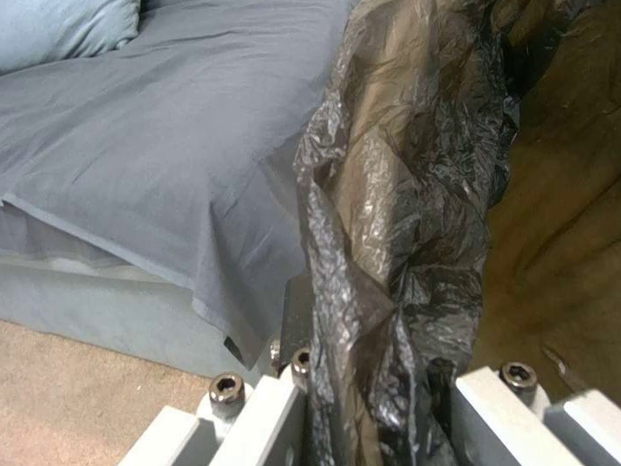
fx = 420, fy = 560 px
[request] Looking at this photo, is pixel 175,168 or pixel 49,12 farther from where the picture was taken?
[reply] Pixel 49,12.
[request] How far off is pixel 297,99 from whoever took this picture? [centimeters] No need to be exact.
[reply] Roughly 58 cm.
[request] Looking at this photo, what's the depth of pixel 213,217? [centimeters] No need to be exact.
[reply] Roughly 46 cm.
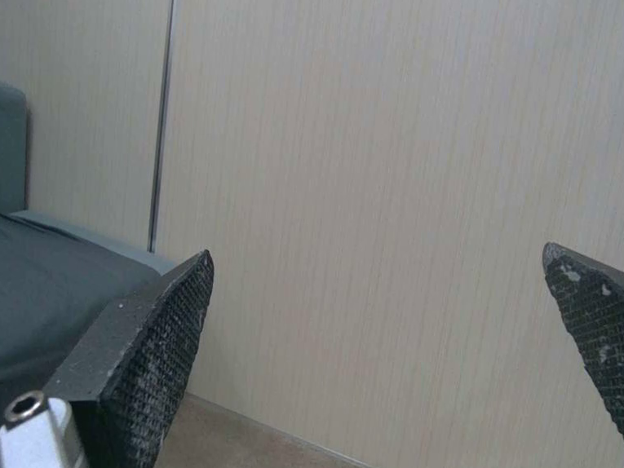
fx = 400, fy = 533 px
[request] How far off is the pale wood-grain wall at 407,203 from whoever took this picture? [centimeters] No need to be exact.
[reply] Roughly 93 cm.
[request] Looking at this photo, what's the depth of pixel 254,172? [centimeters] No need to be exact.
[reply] Roughly 103 cm.
